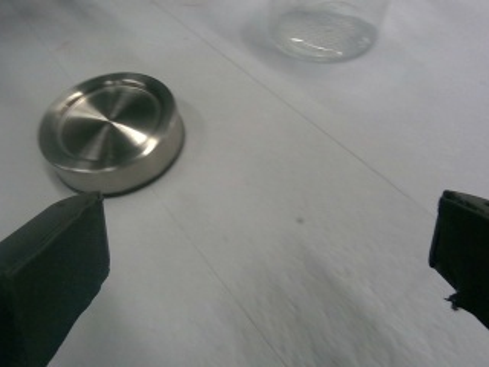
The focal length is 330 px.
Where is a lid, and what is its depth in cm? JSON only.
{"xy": [112, 129], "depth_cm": 16.7}
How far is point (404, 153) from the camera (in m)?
0.173
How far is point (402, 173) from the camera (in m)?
0.166
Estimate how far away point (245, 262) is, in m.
0.145
